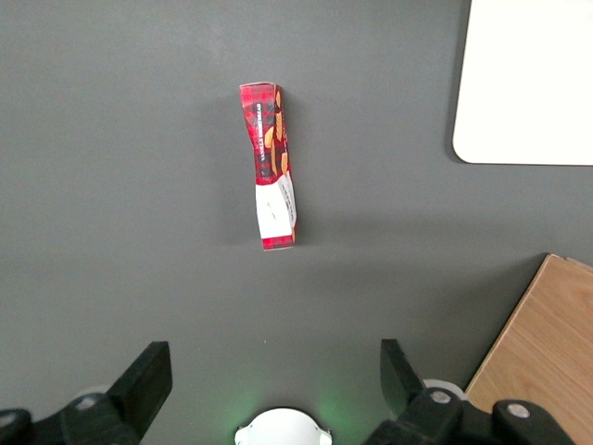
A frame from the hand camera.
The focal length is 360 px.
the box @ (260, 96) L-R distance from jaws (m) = 0.033 left
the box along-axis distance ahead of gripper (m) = 0.303
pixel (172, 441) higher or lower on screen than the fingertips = lower
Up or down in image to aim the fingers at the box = up
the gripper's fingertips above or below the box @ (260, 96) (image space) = below
